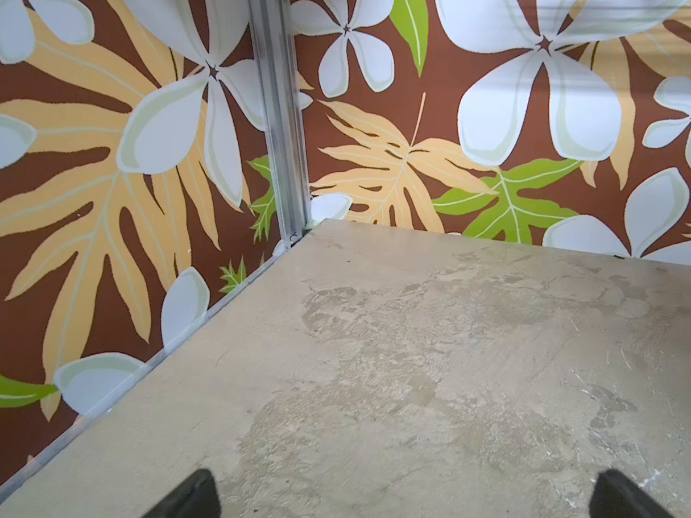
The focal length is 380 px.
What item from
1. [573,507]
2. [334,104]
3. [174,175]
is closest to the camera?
[573,507]

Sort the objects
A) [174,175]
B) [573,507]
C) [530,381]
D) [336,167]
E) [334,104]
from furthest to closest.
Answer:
[336,167] > [334,104] > [174,175] > [530,381] > [573,507]

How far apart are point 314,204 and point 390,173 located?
131 millimetres

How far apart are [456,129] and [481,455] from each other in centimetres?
36.7

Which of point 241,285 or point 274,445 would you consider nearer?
point 274,445

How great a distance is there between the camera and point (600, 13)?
14.33 inches

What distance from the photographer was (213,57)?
439mm

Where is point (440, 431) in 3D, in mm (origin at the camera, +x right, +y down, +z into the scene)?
(66, 111, 248)

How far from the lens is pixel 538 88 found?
1.360 ft

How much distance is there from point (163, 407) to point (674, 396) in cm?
38.0

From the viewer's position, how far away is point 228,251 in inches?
19.54

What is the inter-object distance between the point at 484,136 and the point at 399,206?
14.6cm

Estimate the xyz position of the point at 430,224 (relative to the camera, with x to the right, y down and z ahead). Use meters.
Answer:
(0.125, -0.045, 0.536)

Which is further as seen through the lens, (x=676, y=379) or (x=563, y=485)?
(x=676, y=379)

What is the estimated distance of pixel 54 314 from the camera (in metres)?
0.324

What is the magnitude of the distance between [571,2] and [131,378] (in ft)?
1.828

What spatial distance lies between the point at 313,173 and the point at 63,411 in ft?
1.234

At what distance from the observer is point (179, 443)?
0.883 ft

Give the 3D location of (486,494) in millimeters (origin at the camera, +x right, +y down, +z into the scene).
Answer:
(83, 130, 208)

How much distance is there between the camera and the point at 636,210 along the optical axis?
41.8 centimetres

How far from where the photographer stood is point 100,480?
25.3 centimetres

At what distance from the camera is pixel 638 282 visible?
1.245 feet
